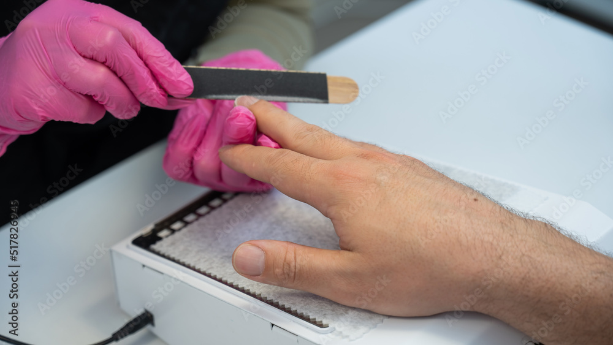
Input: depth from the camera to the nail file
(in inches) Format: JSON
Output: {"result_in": 15.3}
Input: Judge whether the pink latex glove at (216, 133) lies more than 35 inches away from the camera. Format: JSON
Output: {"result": false}
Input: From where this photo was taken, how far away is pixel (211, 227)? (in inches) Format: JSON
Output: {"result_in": 14.9}
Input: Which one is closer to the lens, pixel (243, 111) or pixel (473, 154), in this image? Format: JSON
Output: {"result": "pixel (243, 111)"}
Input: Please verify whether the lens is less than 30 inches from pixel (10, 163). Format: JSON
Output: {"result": true}
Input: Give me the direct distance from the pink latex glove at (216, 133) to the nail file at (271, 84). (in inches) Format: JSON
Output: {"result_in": 2.2}
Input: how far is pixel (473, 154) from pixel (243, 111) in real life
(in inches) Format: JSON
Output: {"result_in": 6.7}
